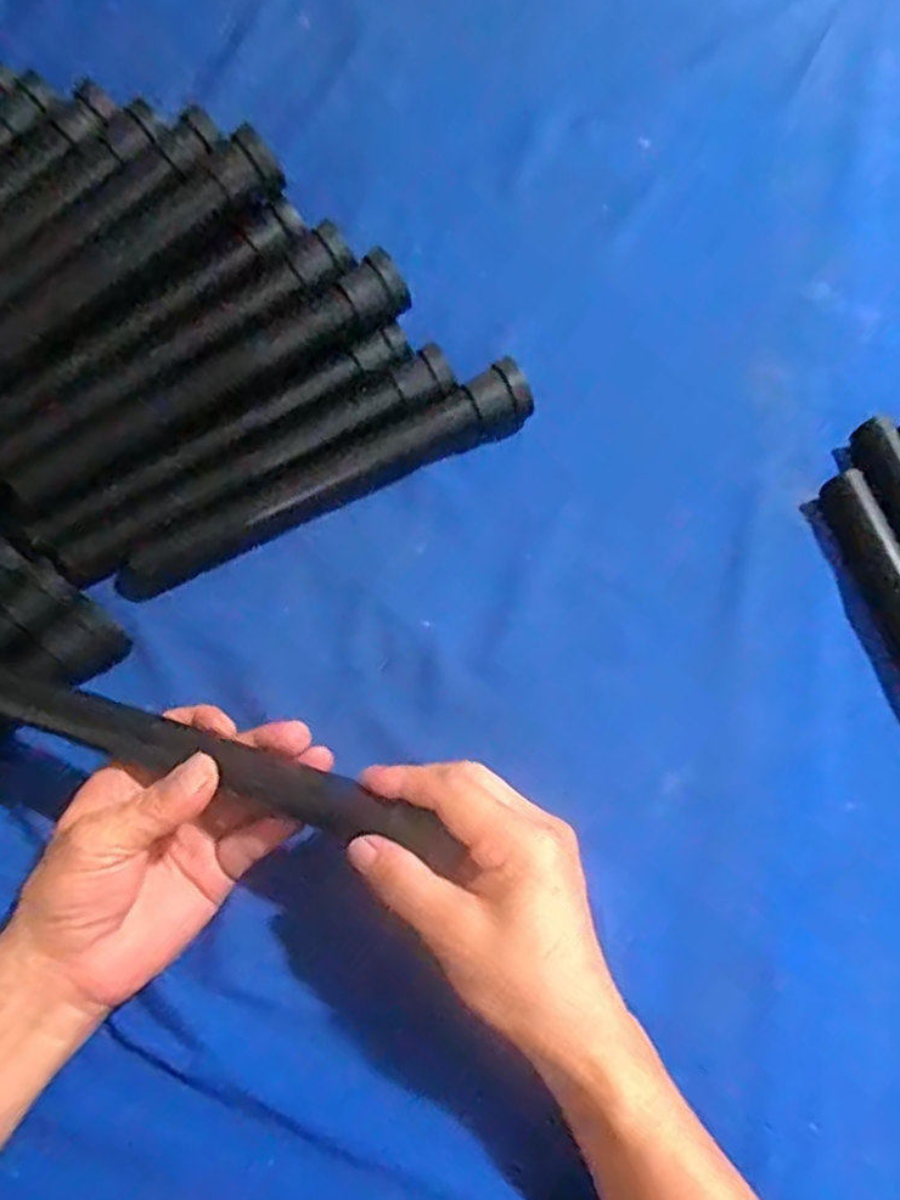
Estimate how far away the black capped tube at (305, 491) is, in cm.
45.8
